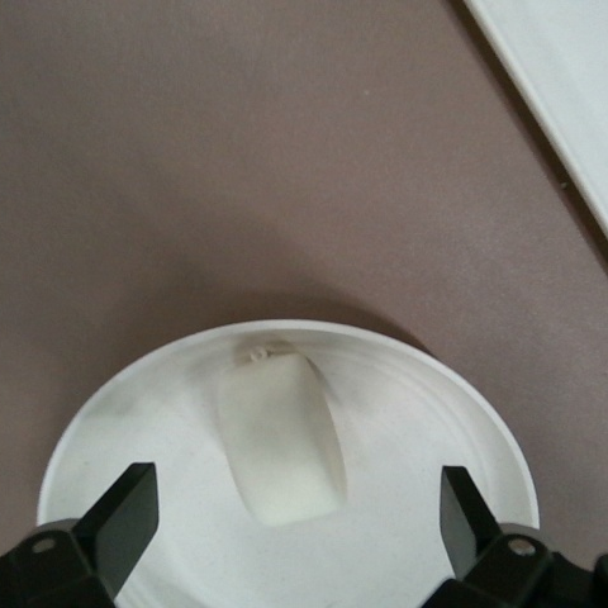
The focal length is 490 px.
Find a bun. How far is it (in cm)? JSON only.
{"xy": [281, 438], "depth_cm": 18.2}
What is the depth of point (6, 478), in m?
0.207
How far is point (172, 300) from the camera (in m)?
0.189
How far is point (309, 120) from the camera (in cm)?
17.3
